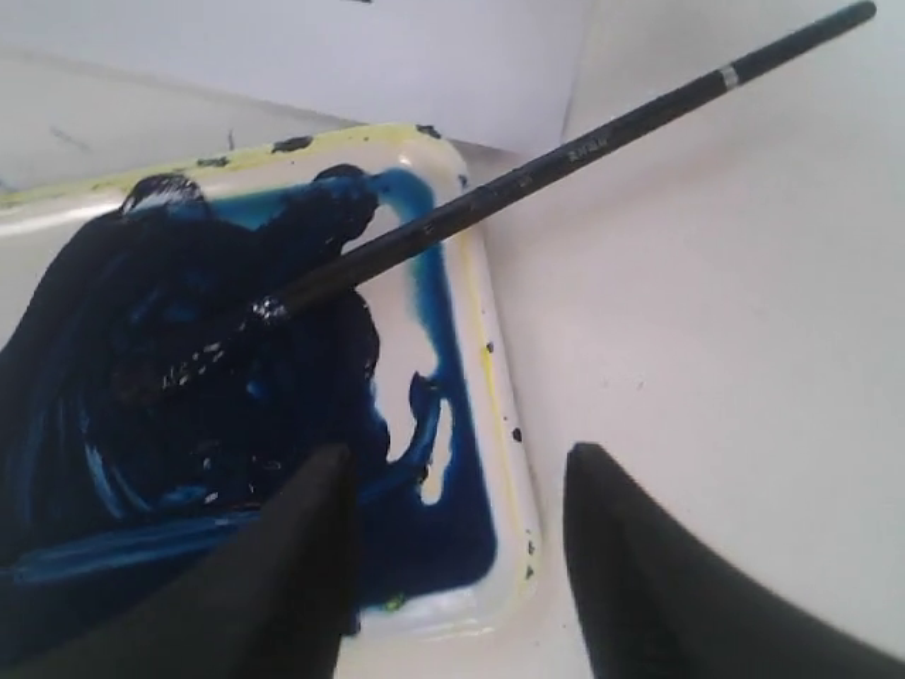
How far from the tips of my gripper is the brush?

Distance from the claw tips to the brush is estimated at 18.6 centimetres.

